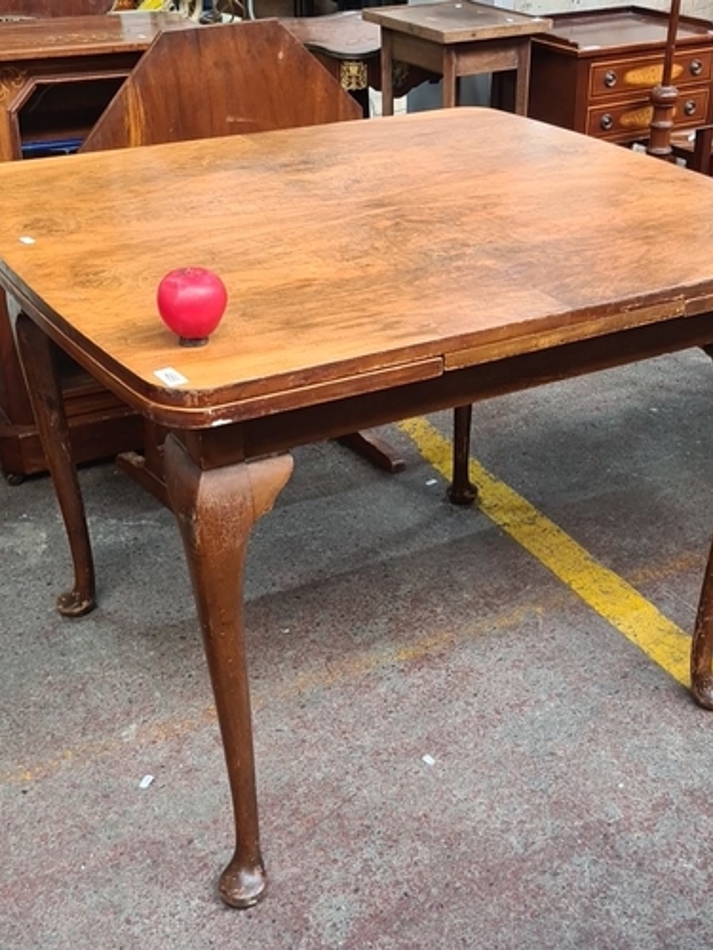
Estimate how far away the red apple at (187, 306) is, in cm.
136.7
